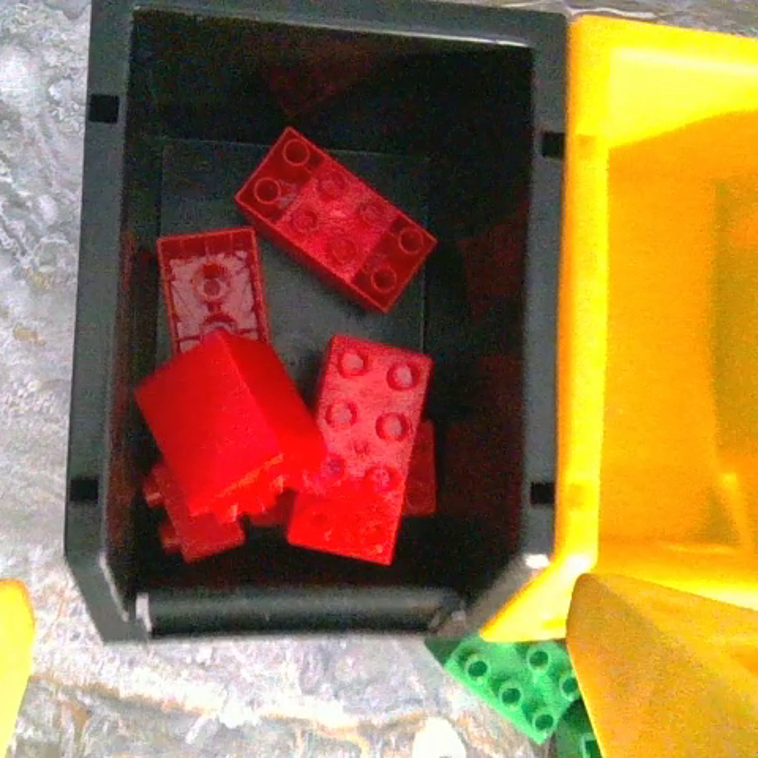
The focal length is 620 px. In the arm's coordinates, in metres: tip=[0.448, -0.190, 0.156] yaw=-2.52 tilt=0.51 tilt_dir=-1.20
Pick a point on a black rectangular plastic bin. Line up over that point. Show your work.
Black rectangular plastic bin: at (92, 315)
Where the gripper would land: (256, 517)
Error right in the picture ≈ -0.040 m
Error up in the picture ≈ 0.052 m
Picture right, in the arm's axes = (cos(yaw), sin(yaw)) = (cos(-2.52), sin(-2.52)) = (-0.813, -0.582)
Picture up, in the arm's axes = (-sin(yaw), cos(yaw)) = (0.582, -0.813)
Move = error right × picture right + error up × picture up = -0.040 × (-0.813, -0.582) + 0.052 × (0.582, -0.813) = (0.063, -0.019) m
New position = tip + move = (0.448, -0.190) + (0.063, -0.019) = (0.511, -0.209) m
Length of the move = √(0.063² + (-0.019)²) = 0.066 m
Lined up already (within 0.02 m)? 0.066 ≥ 0.02, so no
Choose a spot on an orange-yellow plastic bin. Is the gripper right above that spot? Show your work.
Orange-yellow plastic bin: at (629, 239)
Where the gripper would land: (256, 517)
Error right in the picture ≈ 0.148 m
Error up in the picture ≈ 0.097 m
Picture right, in the arm's axes = (cos(yaw), sin(yaw)) = (cos(-2.52), sin(-2.52)) = (-0.813, -0.582)
Picture up, in the arm's axes = (-sin(yaw), cos(yaw)) = (0.582, -0.813)
Move = error right × picture right + error up × picture up = 0.148 × (-0.813, -0.582) + 0.097 × (0.582, -0.813) = (-0.064, -0.165) m
New position = tip + move = (0.448, -0.190) + (-0.064, -0.165) = (0.384, -0.355) m
Length of the move = √((-0.064)² + (-0.165)²) = 0.177 m
Lined up (within 0.02 m)? 0.177 ≥ 0.02, so no
